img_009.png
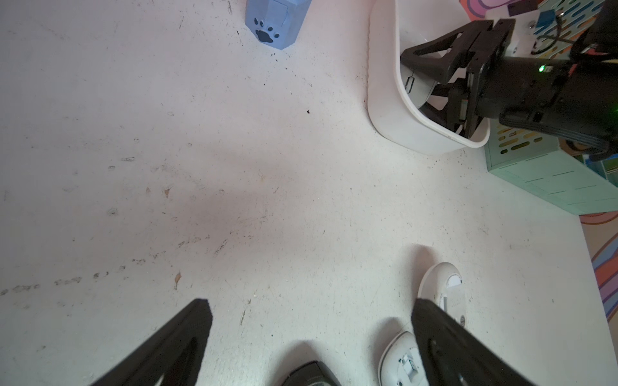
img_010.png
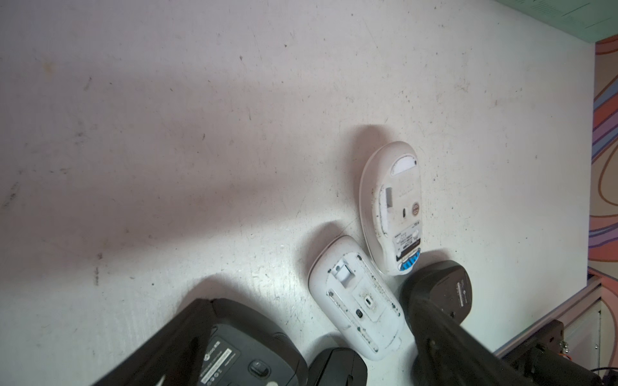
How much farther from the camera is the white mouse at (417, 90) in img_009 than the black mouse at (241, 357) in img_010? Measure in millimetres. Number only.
153
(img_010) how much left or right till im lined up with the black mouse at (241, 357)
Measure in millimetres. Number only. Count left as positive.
43
